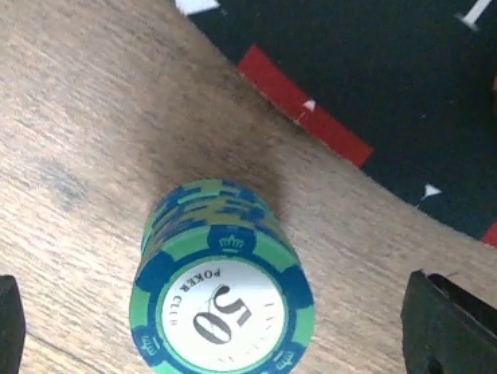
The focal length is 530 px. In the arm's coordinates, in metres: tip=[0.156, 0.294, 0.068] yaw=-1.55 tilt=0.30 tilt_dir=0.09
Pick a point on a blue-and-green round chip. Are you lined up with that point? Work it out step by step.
Blue-and-green round chip: pixel (223, 304)
Spot straight below the gripper: (214, 273)
Gap right in the image ~ 0.002 m
Gap up in the image ~ -0.007 m
Image right, in the arm's axes = (cos(yaw), sin(yaw)) = (cos(-1.55), sin(-1.55)) = (0.021, -1.000)
Image up, in the arm's axes = (-sin(yaw), cos(yaw)) = (1.000, 0.021)
Move = gap right * image right + gap up * image up = 0.002 * (0.021, -1.000) + (-0.007) * (1.000, 0.021) = (-0.007, -0.002) m
Goal = tip + move = (0.156, 0.294) + (-0.007, -0.002) = (0.149, 0.292) m
Length of the move = sqrt((-0.007)**2 + (-0.002)**2) = 0.007 m
Lined up (within 0.02 m)? 0.007 < 0.02, so yes
